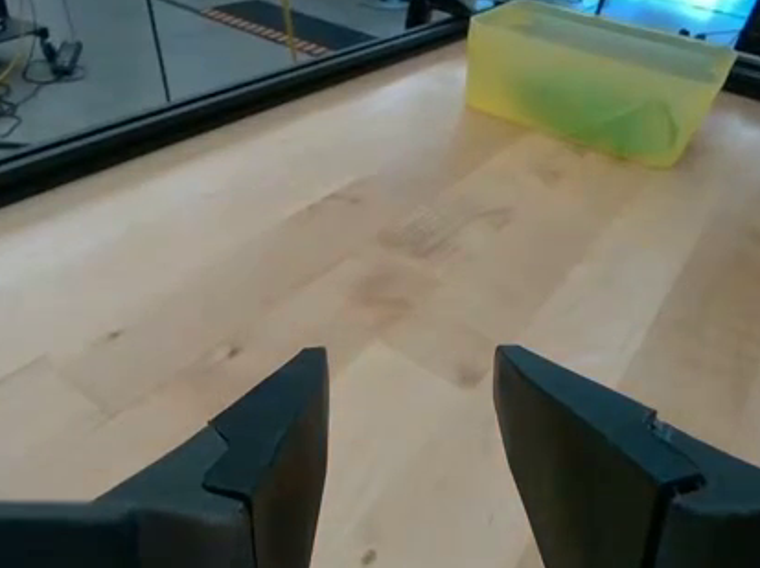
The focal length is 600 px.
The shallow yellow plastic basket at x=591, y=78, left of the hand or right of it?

right

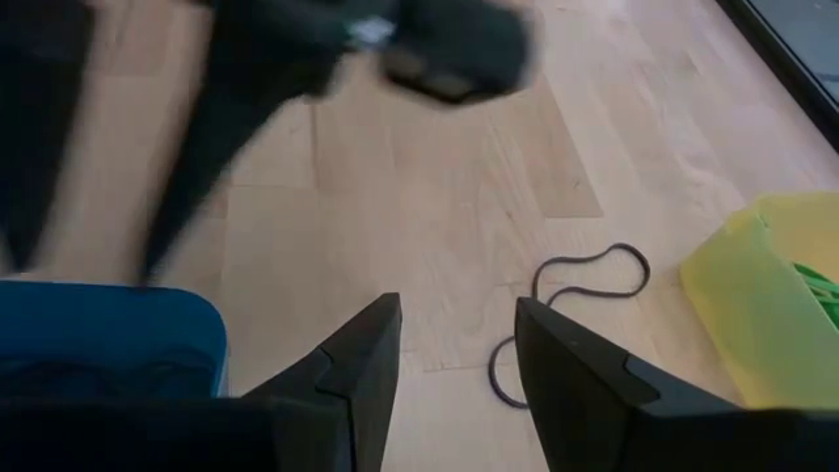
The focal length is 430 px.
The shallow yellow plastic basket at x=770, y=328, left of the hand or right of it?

right

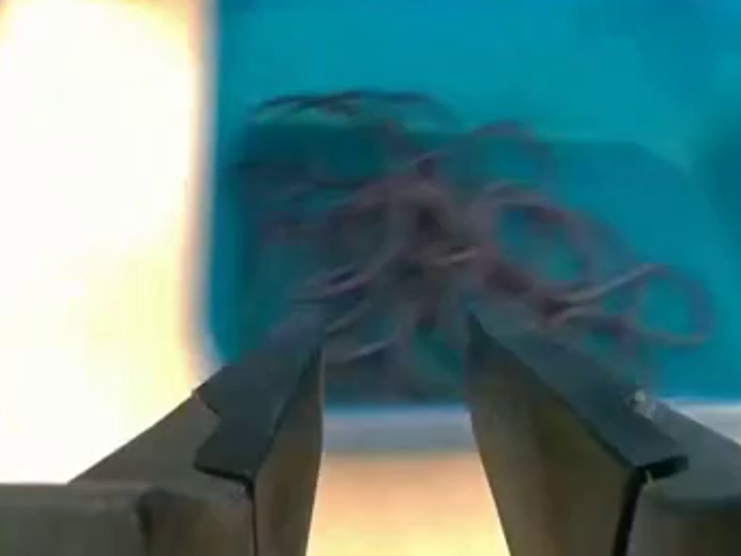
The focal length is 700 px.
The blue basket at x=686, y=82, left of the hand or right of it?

right

